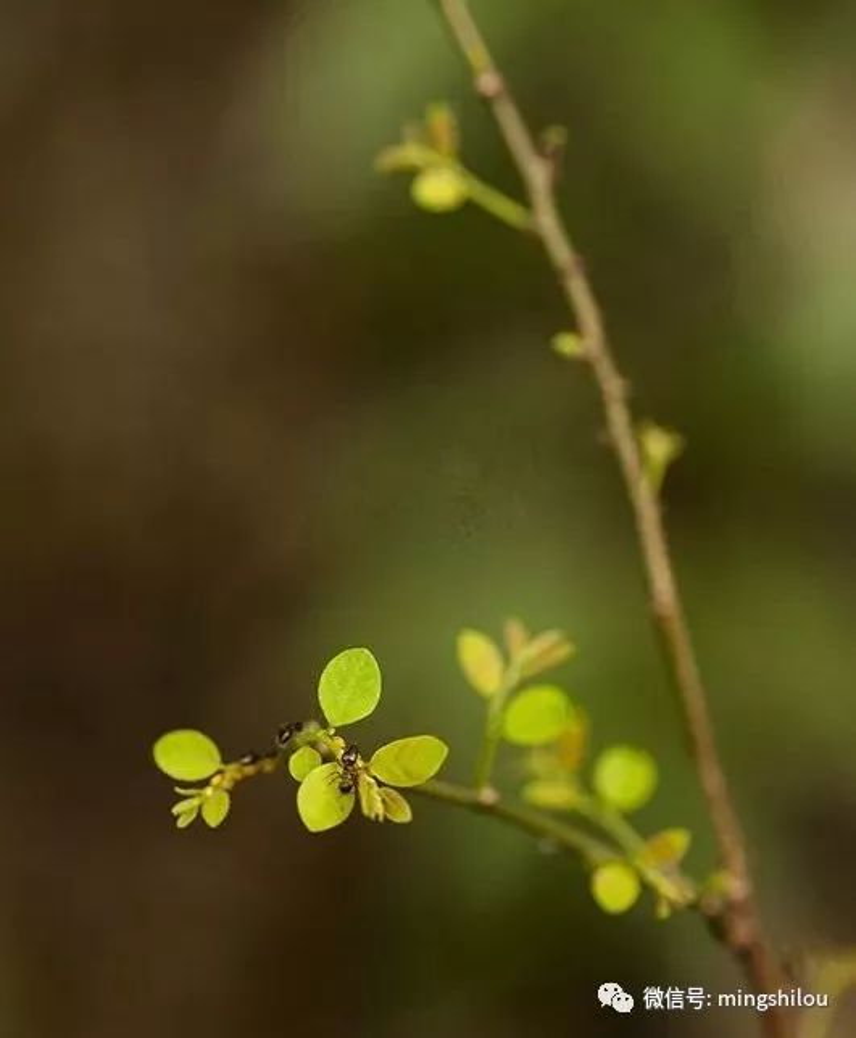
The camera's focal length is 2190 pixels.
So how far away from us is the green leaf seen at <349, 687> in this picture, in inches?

10.4 in.

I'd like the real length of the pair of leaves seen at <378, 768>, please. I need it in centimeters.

1.9 cm.

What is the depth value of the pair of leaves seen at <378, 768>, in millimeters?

264 mm.

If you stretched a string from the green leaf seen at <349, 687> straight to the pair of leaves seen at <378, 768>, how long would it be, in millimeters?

10 mm.

